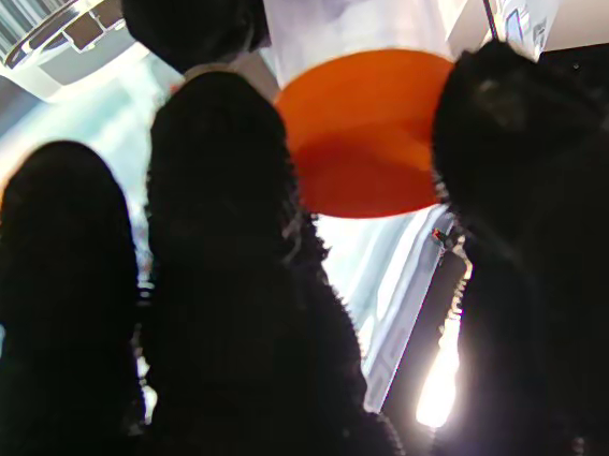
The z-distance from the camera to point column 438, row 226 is 158.9 centimeters.
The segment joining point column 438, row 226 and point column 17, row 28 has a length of 117.5 centimeters.
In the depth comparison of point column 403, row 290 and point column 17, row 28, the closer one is point column 17, row 28.
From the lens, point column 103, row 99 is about 72.6 centimeters away.
